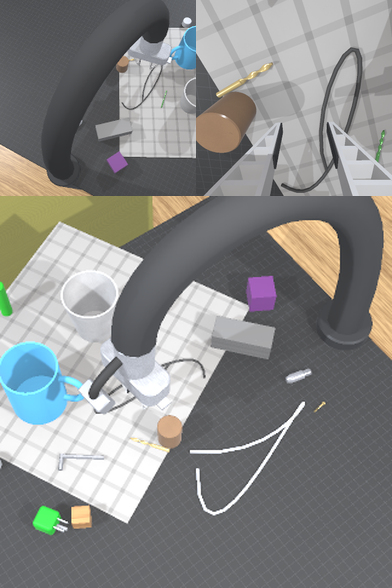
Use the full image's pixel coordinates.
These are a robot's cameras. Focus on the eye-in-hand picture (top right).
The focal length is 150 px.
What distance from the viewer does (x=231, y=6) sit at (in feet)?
0.39

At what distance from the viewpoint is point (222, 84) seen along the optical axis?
143 millimetres

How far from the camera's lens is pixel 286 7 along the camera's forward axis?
11.6cm

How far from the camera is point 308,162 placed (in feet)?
0.58

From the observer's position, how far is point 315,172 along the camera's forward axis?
18.3 centimetres

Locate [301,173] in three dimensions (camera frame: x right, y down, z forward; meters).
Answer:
(0.009, 0.094, 0.185)

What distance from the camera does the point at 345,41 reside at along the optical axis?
12.3cm

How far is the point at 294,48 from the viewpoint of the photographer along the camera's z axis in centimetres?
12.8

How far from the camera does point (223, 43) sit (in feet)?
0.42

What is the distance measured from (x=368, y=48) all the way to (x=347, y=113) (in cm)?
6.4

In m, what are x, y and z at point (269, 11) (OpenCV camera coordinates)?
(-0.019, -0.068, 0.118)

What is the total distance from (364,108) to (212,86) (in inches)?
5.97

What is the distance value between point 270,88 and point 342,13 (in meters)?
0.09

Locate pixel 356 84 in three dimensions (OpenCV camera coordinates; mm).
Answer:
(58, -12, 135)

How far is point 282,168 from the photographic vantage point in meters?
0.18

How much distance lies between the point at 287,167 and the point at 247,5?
0.17 m
